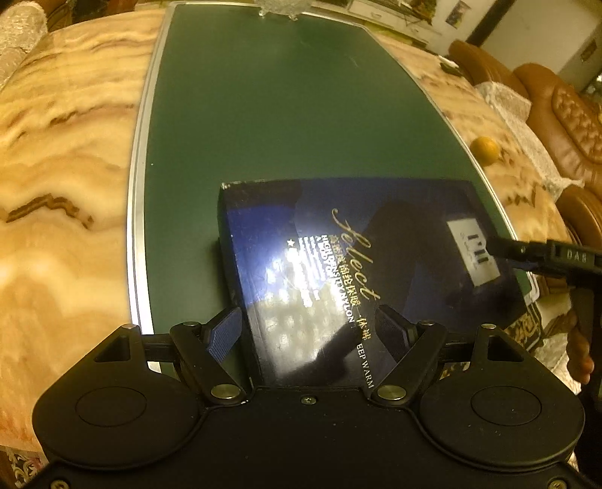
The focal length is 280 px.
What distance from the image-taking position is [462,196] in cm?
25.0

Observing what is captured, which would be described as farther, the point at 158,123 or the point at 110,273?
the point at 158,123

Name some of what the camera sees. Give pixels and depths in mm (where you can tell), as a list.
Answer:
- dark blue glossy cardboard box (361,263): 183 mm
- white label (474,252): 223 mm
- marbled tan stone tabletop (64,151)

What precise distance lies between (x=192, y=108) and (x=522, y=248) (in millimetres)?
394

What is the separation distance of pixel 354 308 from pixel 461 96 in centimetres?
88.1

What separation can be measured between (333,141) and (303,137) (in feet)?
0.141

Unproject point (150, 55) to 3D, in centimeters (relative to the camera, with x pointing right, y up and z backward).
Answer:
(-27.8, 33.0, -35.6)

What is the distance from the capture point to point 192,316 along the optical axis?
0.693 ft

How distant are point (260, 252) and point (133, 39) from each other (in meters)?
0.562

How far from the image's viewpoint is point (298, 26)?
0.539 m

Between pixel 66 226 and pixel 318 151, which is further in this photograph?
pixel 318 151

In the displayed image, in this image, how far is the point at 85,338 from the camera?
17.6cm

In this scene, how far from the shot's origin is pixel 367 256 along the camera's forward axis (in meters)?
0.187

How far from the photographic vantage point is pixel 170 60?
0.343 meters

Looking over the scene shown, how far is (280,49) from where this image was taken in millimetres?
446

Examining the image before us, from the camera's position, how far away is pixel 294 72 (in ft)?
1.368

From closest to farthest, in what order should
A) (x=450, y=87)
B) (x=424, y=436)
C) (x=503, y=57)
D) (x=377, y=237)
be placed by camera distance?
(x=424, y=436)
(x=377, y=237)
(x=450, y=87)
(x=503, y=57)

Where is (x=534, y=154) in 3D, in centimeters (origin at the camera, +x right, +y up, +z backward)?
(128.8, 50.1, -115.0)
